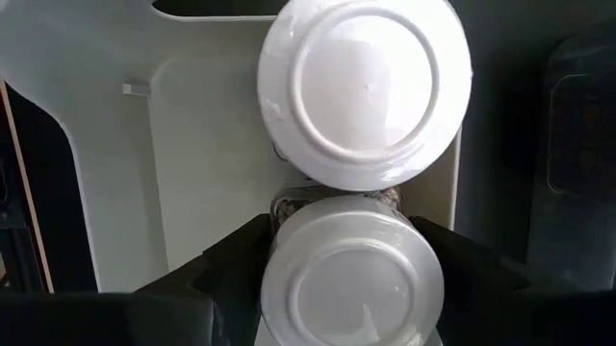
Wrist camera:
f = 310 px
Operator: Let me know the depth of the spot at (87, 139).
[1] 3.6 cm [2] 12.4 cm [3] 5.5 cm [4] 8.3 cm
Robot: 2
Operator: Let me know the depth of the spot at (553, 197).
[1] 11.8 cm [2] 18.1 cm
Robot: 2
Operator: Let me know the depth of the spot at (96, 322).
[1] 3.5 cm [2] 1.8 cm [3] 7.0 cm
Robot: 1
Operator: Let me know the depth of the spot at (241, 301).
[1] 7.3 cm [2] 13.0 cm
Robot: 1
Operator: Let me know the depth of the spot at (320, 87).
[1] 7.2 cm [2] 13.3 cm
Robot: 1
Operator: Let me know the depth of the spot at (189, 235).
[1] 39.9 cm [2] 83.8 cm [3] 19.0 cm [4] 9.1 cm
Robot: 3
